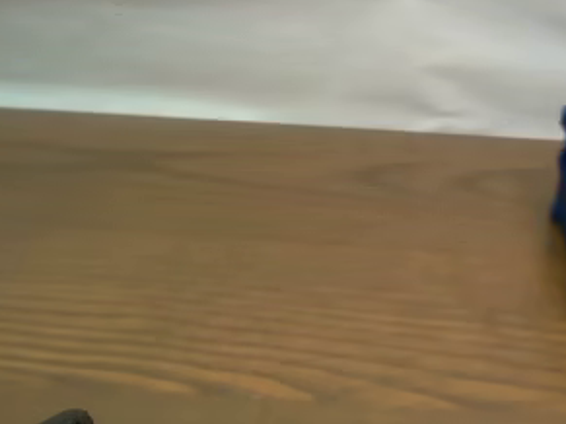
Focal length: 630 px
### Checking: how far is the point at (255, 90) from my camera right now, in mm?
Around 629 mm.

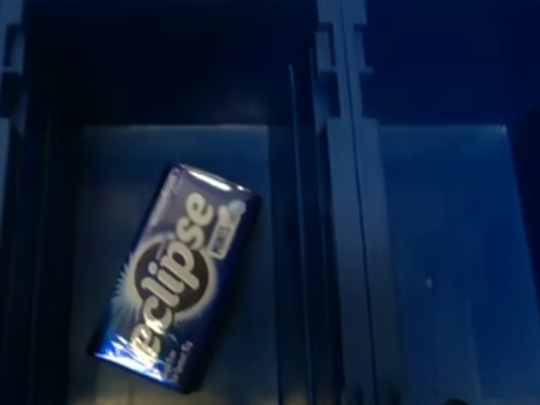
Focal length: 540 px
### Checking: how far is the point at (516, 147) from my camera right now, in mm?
Around 242 mm.

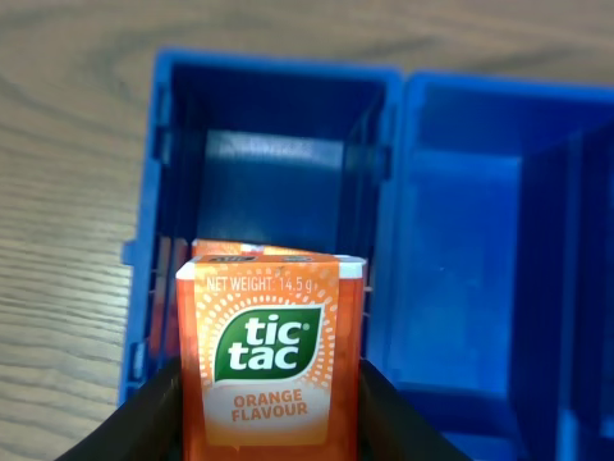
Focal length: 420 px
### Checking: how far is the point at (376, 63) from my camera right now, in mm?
Around 256 mm.

